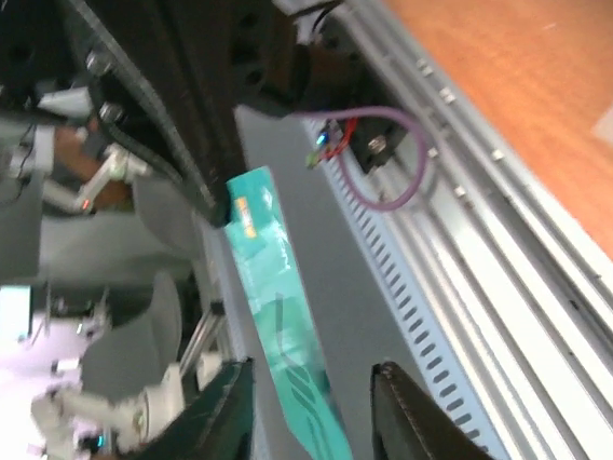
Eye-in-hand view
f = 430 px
### Tell me the distance from the viewpoint to the surface at (208,174). Don't use digits.
twelve centimetres

### i need the depth for the surface at (19,219)
Don't use digits.
eighty-one centimetres

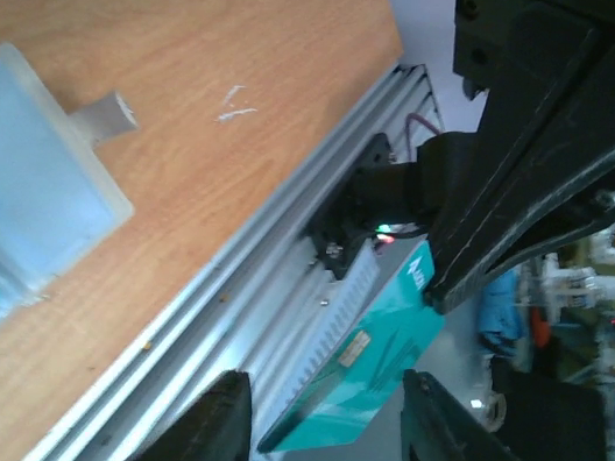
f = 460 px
### Tell me the distance from the viewpoint to the surface at (178,122). Don't use digits.
thirty-one centimetres

### i need the depth for the surface at (152,144)
Don't use digits.
twenty-nine centimetres

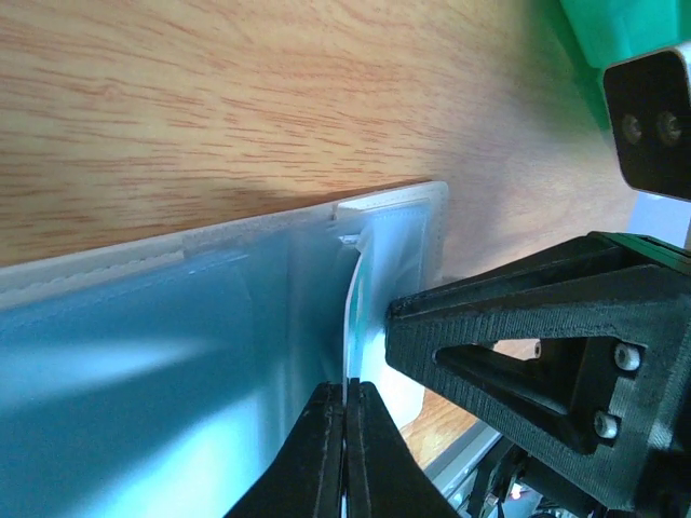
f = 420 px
### Tell me the distance from the viewpoint to the surface at (199,316). Don't use digits.
nine centimetres

### i need the depth for the surface at (247,138)
Don't use digits.
nine centimetres

